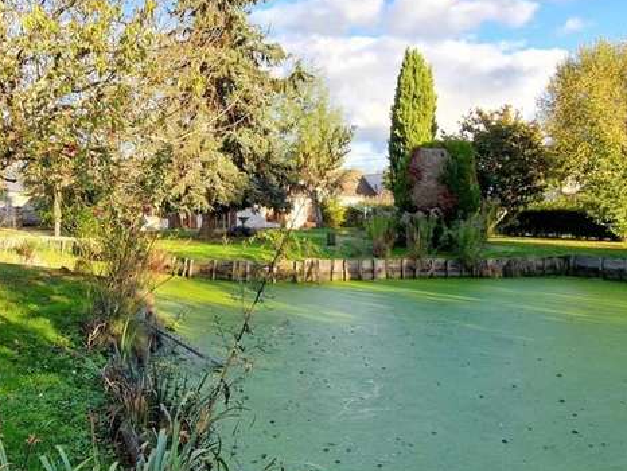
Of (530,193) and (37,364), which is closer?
(37,364)

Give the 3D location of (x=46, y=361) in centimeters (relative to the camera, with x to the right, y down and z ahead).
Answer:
(-174, 81, 398)

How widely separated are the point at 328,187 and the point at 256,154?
22.2 feet

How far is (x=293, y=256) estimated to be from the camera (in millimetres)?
2452

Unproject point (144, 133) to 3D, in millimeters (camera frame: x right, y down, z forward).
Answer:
(-1587, -955, 5666)

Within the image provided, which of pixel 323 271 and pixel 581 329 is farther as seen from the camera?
pixel 323 271

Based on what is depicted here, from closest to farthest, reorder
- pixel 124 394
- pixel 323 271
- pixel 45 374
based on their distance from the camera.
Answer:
pixel 124 394, pixel 45 374, pixel 323 271

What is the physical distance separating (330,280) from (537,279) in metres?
3.60

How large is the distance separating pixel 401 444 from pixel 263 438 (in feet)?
2.33

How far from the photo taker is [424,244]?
10825 mm

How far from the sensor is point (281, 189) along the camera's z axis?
15.9m

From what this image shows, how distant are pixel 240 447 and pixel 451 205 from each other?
9.29m

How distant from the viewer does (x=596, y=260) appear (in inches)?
434

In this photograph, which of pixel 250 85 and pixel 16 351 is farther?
pixel 250 85

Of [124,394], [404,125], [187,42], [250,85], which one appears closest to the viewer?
[124,394]

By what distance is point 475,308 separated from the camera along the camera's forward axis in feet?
24.3

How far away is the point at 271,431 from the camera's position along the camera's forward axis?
11.1 ft

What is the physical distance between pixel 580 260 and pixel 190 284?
678 cm

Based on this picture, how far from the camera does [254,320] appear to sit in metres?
6.35

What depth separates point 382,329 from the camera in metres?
6.18

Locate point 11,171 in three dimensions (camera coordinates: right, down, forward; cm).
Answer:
(-299, -64, 592)

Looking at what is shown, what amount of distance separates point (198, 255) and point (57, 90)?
6.16 m

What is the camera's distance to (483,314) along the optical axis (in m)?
7.08
